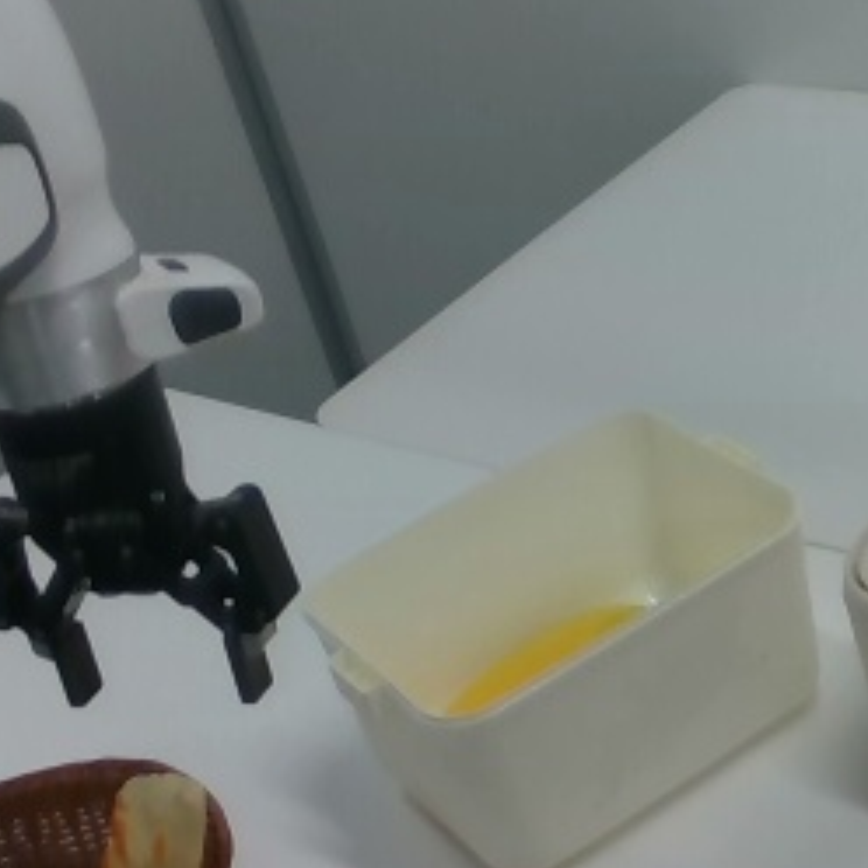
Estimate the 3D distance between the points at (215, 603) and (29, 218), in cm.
21.1
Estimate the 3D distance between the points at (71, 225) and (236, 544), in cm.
15.9
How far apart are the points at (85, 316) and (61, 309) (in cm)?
1.1
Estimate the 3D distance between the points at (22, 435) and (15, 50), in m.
0.168
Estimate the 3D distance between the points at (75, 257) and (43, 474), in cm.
10.1
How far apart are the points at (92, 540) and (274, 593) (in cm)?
8.7
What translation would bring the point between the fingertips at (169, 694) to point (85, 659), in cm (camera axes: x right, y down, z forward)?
-4.3, -1.6, 0.9
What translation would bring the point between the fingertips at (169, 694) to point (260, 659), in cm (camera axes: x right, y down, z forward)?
4.9, -1.9, -3.0
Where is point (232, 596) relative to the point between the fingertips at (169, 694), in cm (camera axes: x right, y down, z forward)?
3.6, -4.8, -2.7
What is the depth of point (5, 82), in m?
0.856
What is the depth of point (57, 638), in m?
1.013
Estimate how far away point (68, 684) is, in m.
1.019
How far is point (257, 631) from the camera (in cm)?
98.8
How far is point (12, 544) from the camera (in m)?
0.994
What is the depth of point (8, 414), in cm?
94.5
